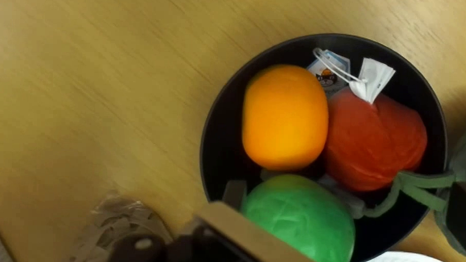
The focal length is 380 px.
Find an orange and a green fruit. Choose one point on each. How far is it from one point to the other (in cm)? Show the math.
Orange: at (286, 107), depth ≈ 24.1 cm
Green fruit: at (290, 206), depth ≈ 22.1 cm
Offset across the image ≈ 6.0 cm
Depth offset = 24.1 - 22.1 = 2.0 cm
Total distance = √(offset across the image² + depth offset²) = √(6.0² + 2.0²) = 6.3 cm
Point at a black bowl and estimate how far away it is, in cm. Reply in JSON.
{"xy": [226, 163], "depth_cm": 28.7}
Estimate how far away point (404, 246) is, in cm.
35.1
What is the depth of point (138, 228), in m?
0.305
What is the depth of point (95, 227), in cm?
31.2
